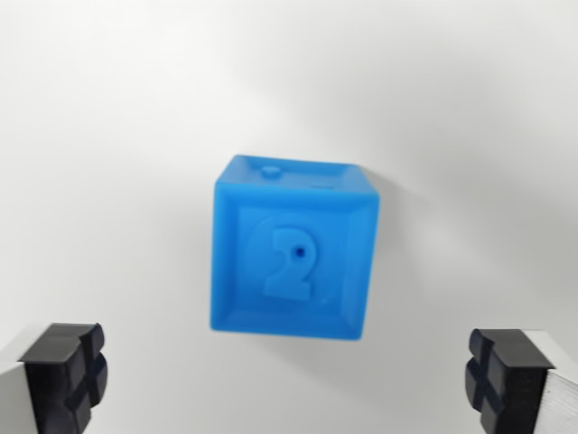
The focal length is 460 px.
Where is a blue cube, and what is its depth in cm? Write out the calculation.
Position in the image: (295, 221)
Opposite edges: (213, 241), (372, 253)
Size in pixels = √((372 - 213)² + (253 - 241)²) = 159 px
Physical size ≈ 5.3 cm
Distance from the camera = focal length · physical size / size in pixels = 460 · 5.3 / 159 = 15.3 cm
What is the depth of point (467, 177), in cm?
19.8
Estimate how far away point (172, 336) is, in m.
0.22
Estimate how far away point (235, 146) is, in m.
0.19
